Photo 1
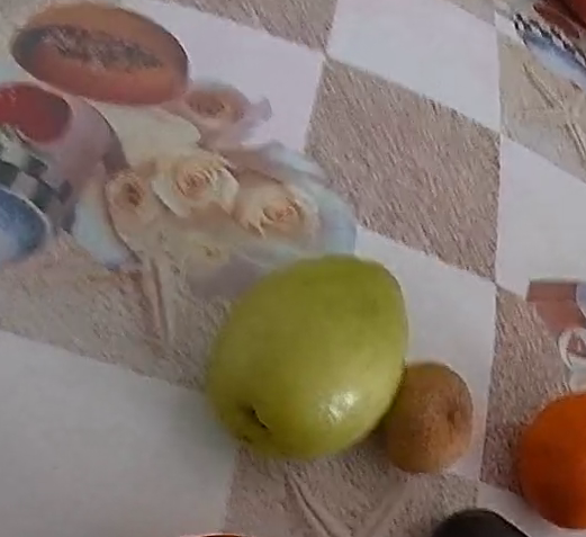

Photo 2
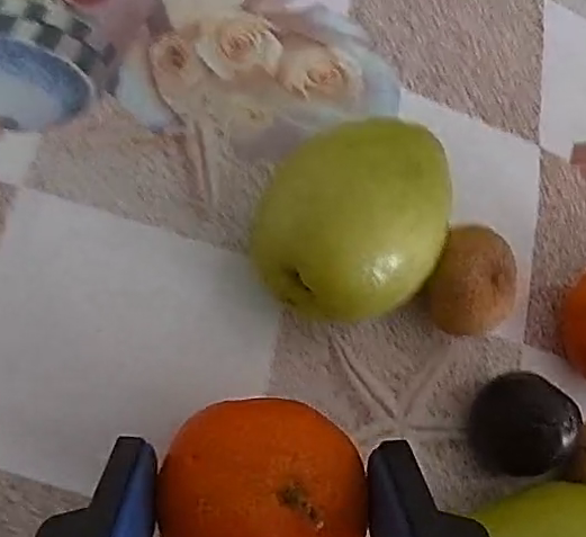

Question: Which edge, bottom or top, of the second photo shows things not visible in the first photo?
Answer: Bottom.

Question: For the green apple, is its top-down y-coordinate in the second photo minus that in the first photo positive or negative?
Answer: Negative.

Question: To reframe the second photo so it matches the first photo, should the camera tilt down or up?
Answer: Up.

